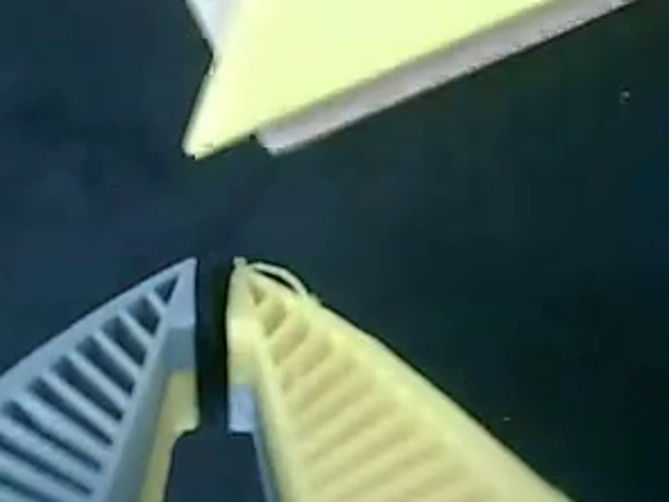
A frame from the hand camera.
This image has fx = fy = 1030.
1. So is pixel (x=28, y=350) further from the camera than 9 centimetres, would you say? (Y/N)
Y
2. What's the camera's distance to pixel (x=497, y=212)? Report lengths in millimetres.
155 millimetres
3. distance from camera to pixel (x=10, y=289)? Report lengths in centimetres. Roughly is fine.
16 centimetres
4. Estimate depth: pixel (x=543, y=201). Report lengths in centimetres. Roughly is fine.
15 centimetres
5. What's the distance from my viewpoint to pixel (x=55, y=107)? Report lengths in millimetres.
146 millimetres
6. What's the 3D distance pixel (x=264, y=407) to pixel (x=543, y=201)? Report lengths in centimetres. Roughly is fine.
7 centimetres
